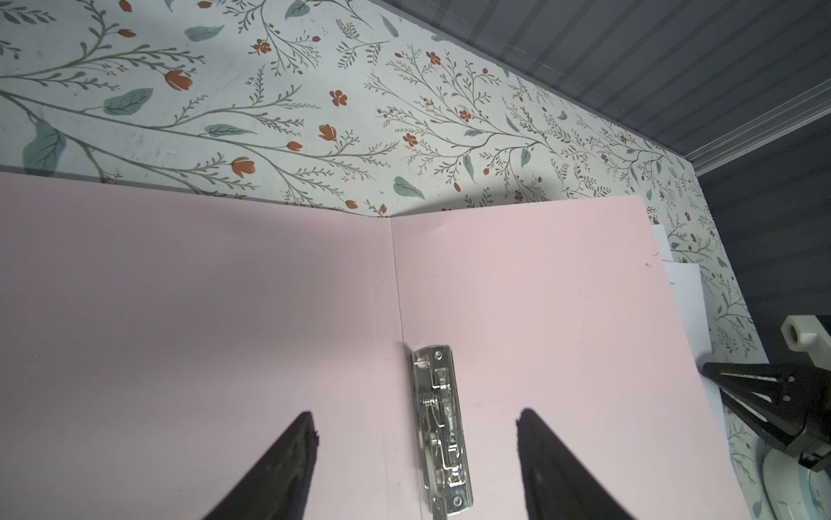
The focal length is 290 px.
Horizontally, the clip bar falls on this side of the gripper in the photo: right
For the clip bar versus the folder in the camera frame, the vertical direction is down.
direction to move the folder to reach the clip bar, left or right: right
